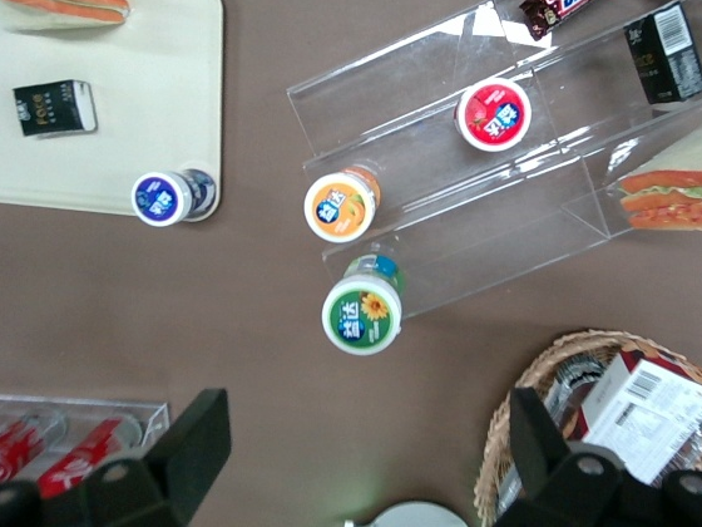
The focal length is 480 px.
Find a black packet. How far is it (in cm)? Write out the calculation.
Position in the image: (658, 38)
Edges: (650, 13), (681, 101)
Size in the image = √((681 - 650)² + (101 - 13)²) = 93 px
Real size ≈ 7.2 cm
Depth = focal length · real size / size in the image = 480 · 7.2 / 93 = 37.2 cm
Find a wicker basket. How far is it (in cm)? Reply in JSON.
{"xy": [601, 344], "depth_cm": 50.8}
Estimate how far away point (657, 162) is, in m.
0.354
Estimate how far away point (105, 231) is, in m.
0.576
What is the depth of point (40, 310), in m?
0.600
